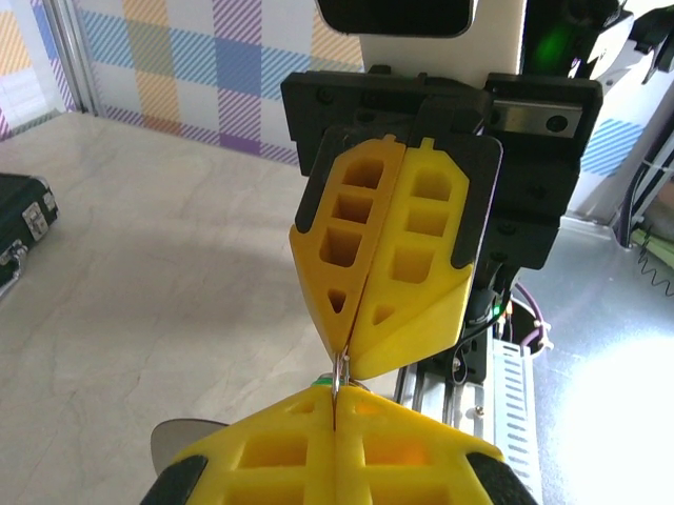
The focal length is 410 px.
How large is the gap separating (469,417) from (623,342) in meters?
0.241

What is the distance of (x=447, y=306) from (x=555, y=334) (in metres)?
0.461

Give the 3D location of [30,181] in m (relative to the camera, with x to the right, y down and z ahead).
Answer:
(-0.359, -0.087, 0.487)

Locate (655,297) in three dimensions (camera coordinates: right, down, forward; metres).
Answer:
(0.442, 0.059, 0.557)

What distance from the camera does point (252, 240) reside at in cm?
56.2

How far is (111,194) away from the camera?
604mm

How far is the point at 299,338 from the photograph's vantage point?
44.6cm

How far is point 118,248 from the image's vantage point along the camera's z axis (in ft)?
1.706

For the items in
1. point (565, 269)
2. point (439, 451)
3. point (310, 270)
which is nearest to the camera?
point (439, 451)

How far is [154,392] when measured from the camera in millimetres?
381

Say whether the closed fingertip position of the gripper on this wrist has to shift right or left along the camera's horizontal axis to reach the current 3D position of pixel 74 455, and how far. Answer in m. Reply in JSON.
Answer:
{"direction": "left", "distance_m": 0.210}

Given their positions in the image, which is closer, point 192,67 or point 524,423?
point 524,423

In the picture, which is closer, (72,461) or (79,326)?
(72,461)

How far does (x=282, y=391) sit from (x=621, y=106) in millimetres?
618

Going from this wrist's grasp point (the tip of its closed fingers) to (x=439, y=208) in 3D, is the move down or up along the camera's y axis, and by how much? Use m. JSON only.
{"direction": "up", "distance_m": 0.047}

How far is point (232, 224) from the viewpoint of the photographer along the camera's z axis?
58.1 centimetres

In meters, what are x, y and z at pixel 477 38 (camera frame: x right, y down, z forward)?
(0.044, -0.065, 0.123)

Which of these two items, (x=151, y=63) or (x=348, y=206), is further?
(x=151, y=63)

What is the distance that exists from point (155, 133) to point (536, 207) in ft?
2.501

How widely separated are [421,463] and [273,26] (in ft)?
2.422

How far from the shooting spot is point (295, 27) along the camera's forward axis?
0.665m

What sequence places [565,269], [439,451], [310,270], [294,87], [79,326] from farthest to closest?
[565,269], [79,326], [294,87], [310,270], [439,451]

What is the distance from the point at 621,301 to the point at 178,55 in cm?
81.9

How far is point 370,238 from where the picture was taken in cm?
11.0

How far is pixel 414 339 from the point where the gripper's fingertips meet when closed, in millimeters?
28

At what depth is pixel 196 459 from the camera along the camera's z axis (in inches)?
2.49

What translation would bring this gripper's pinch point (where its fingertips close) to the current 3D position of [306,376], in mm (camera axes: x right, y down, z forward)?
(-25, 87, 320)
